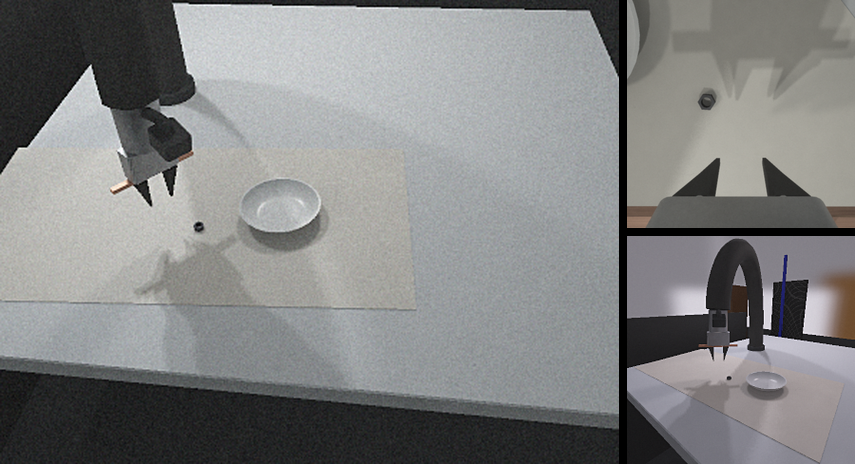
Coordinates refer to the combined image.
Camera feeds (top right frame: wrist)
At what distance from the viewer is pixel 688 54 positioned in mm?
159

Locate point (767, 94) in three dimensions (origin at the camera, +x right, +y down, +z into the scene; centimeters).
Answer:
(2.4, -1.7, 16.9)

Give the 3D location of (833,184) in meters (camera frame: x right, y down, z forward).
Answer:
(0.092, 0.070, 0.193)

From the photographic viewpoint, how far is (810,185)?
0.193 metres

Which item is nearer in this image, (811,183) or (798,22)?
(798,22)

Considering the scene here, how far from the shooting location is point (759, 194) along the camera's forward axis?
194 mm

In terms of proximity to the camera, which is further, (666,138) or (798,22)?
(666,138)

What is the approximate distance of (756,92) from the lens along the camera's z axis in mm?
168

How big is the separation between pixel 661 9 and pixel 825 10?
129 mm

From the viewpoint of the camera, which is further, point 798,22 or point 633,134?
point 633,134

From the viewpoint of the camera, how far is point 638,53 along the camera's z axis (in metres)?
0.158

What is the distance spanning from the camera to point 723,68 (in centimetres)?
16.3

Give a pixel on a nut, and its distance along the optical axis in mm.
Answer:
(703, 105), 166 mm

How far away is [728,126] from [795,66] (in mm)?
79

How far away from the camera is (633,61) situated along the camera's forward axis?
0.140 metres

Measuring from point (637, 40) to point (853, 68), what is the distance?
17.2 centimetres

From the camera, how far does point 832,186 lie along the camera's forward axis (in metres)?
0.193

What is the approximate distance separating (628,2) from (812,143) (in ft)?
0.607
